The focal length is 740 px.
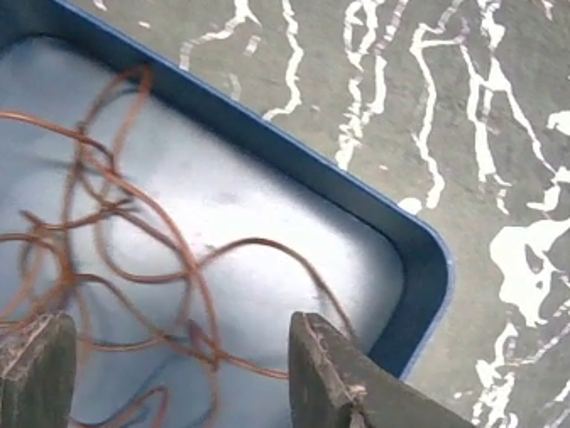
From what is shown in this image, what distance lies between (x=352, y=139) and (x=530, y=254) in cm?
8.5

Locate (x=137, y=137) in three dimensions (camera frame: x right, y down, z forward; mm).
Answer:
(-58, -30, 283)

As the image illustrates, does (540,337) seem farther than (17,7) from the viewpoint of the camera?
Yes

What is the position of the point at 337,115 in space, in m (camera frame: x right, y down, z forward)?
(0.020, -0.039, 0.299)

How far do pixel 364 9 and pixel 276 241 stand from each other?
0.332ft

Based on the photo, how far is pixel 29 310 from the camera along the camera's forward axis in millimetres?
272

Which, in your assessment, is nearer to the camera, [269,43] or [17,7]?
[17,7]

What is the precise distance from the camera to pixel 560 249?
306 mm

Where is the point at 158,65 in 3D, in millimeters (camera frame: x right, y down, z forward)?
(-42, -48, 239)

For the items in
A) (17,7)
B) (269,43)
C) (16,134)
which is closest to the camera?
(17,7)

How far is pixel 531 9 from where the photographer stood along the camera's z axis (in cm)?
31.5

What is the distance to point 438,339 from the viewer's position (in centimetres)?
29.6

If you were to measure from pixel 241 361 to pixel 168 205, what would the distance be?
66 mm

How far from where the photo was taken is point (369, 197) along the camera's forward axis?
0.799ft

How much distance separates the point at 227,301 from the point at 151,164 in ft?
0.200

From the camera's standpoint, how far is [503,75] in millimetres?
310

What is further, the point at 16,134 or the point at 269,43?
the point at 269,43

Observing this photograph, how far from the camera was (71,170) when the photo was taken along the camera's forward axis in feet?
0.914

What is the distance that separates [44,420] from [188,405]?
169 millimetres

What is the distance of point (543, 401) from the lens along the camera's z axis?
0.981 ft

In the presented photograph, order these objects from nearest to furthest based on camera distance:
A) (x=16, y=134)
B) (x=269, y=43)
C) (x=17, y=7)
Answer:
(x=17, y=7)
(x=16, y=134)
(x=269, y=43)

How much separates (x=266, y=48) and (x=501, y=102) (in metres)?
0.098

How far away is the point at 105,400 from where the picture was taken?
10.74 inches
